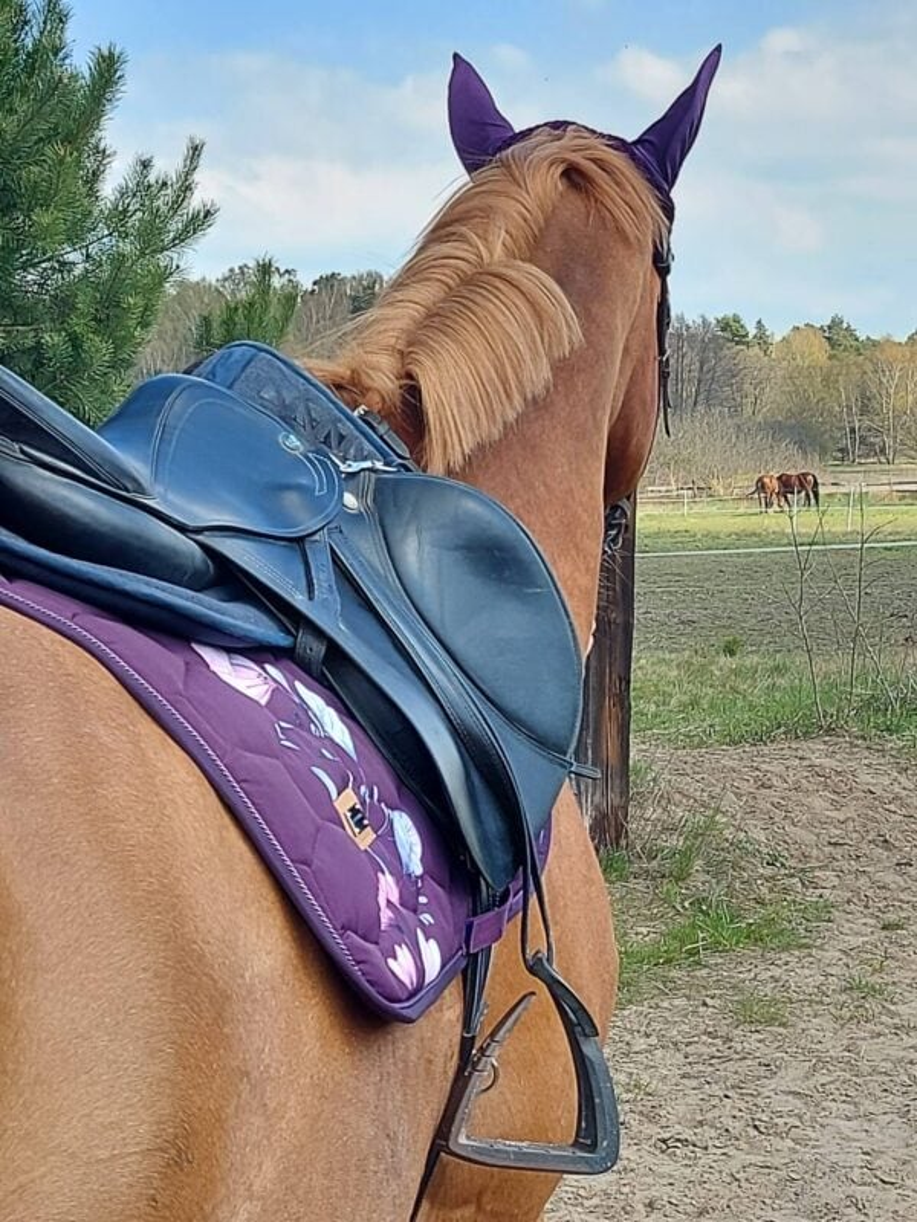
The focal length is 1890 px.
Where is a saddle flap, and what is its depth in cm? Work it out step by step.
Position in the image: (485, 599)
Edge pixels: (393, 474), (573, 740)
Apparent size = sqrt((573 - 393)^2 + (740 - 474)^2) = 321 px
Real size: about 28.9 cm
Distance = focal length * real size / apparent size = 1890 * 28.9 / 321 = 170.2 cm
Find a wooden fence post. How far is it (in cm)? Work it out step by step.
Position in the image: (609, 698)
Edge pixels: (599, 851), (633, 497)
Apparent size = sqrt((633 - 599)^2 + (851 - 497)^2) = 356 px
Real size: about 75.7 cm
Distance = focal length * real size / apparent size = 1890 * 75.7 / 356 = 401.9 cm
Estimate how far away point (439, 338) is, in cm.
187.1
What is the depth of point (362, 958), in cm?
145.5
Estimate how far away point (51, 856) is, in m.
1.296
